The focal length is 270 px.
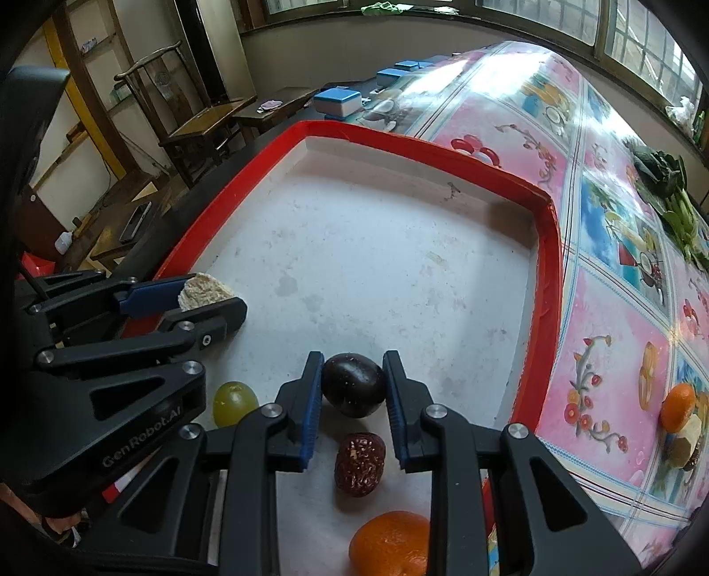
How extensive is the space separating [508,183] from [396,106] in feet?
0.448

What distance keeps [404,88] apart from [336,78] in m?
1.326

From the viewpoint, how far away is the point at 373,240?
0.163m

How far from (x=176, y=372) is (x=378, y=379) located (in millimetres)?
75

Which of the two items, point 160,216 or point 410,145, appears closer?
point 410,145

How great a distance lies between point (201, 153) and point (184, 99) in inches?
15.09

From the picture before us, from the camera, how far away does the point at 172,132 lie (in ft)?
3.509

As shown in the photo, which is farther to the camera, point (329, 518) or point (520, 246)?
point (520, 246)

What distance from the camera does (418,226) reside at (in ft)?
0.543

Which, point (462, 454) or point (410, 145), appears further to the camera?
point (410, 145)

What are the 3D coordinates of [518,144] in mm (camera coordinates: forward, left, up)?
(195, -159, 140)

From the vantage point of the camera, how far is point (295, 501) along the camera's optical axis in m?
0.098

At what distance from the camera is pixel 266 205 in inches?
7.25

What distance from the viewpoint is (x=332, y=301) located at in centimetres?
14.6

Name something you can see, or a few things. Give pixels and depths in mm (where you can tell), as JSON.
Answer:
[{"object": "cake", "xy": [205, 290], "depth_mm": 132}, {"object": "dark round fruit", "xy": [353, 384], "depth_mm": 102}, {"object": "mandarin", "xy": [390, 543]}, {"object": "green grape", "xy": [234, 403], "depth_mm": 105}, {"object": "red date", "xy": [360, 463], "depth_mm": 93}]

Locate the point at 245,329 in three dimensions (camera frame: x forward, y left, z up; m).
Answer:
(0.142, 0.059, -0.021)

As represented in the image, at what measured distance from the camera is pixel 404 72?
9.91 inches

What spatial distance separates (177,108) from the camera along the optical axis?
102.3 centimetres
